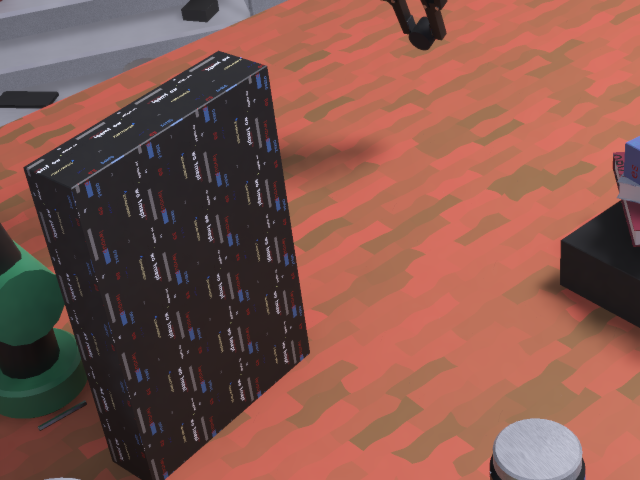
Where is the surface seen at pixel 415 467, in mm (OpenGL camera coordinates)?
(81, -194, -994)

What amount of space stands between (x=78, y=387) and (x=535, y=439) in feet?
1.507

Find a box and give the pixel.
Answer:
(176,260)

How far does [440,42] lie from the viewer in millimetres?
1620

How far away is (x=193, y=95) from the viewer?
0.915 m

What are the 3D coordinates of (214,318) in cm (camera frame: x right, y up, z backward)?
(-9.0, -6.7, -99.4)

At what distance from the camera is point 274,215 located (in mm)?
1013

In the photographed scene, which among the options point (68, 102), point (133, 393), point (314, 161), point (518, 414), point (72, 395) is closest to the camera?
point (133, 393)

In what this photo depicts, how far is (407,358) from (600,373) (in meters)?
0.178

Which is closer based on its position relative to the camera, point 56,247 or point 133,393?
point 56,247

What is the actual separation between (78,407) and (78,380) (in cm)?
2.6

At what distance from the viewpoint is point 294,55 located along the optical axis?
1.636 metres

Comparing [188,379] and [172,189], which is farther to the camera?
[188,379]

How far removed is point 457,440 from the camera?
39.92 inches

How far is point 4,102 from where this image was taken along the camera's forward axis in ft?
9.519

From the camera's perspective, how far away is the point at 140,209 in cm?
88.3

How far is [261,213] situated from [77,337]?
0.609 feet

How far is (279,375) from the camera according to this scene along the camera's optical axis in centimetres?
109.7
